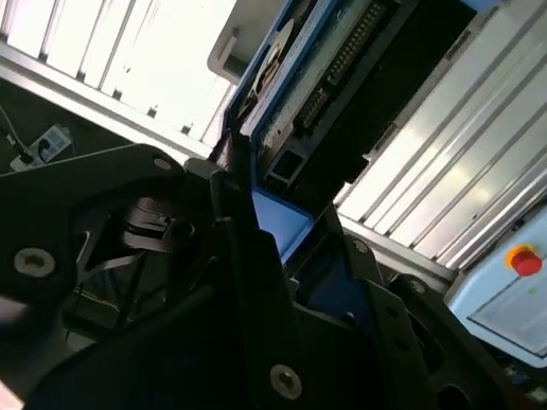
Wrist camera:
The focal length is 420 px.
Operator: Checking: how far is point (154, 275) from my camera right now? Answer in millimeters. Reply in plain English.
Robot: The range from the camera to point (154, 275) is 1506 millimeters.
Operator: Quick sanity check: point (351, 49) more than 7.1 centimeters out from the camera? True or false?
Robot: true
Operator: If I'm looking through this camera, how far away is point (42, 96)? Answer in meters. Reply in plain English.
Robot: The estimated depth of point (42, 96) from the camera is 0.426 meters.
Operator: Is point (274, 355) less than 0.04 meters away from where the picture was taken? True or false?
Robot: false
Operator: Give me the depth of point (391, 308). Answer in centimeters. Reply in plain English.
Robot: The estimated depth of point (391, 308) from the camera is 9.7 centimeters.
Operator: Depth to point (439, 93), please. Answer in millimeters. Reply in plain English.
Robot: Point (439, 93) appears at a camera distance of 447 millimeters.
